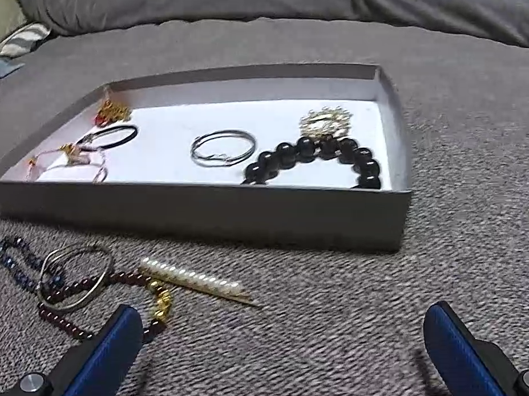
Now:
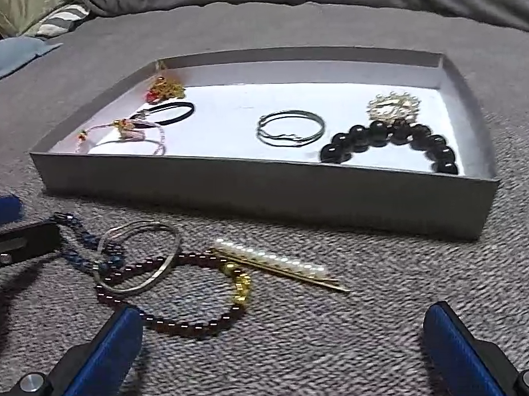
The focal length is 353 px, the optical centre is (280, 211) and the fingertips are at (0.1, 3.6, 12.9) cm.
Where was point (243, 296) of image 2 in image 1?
[162, 311]
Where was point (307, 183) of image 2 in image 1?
[229, 203]
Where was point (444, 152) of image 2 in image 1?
[369, 165]
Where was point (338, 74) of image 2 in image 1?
[276, 91]
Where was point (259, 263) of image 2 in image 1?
[180, 280]
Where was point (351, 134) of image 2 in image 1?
[277, 151]
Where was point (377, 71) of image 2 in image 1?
[315, 86]
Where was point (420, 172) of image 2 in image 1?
[336, 188]
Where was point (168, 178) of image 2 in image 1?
[105, 201]
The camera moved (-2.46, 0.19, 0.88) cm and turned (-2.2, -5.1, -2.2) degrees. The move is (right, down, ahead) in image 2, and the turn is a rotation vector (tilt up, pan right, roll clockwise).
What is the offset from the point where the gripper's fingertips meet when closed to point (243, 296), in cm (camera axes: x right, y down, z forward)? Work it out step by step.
Match in image 1: (162, 311)
Lens distortion: too large to triangulate
Depth by eye ~ 13.9 cm
Right of the camera = (x - centre x) * depth / focal length = (243 - 280) * 13.9 / 353 = -1.5 cm
Down from the camera = (y - centre y) * depth / focal length = (296 - 211) * 13.9 / 353 = 3.3 cm
From the fingertips = (right, down, depth) - fingertips = (-1.5, 3.3, 13.9) - (0.1, 3.6, 12.9) = (-1.6, -0.3, 1.0) cm
Would closing now pinch that exact spot? maybe
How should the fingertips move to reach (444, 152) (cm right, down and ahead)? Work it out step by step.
Match in image 1: (369, 165)
Lens distortion: too large to triangulate
Depth by eye ~ 18.9 cm
Right of the camera ~ 9.6 cm
Down from the camera ~ -3.4 cm
From the fingertips = (right, down, depth) - fingertips = (9.6, -3.4, 18.9) - (0.1, 3.6, 12.9) = (9.5, -7.0, 6.0) cm
Would closing now pinch that exact spot? no
